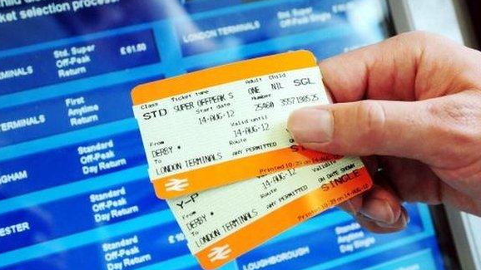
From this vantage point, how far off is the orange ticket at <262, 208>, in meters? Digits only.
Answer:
0.467
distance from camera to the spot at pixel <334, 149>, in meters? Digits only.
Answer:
0.475
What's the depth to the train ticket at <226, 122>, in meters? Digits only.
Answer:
0.469
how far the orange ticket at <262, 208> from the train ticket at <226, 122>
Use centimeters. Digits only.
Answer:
4.2
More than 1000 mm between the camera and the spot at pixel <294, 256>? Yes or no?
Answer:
No.
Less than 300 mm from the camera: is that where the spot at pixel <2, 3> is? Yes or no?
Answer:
No.
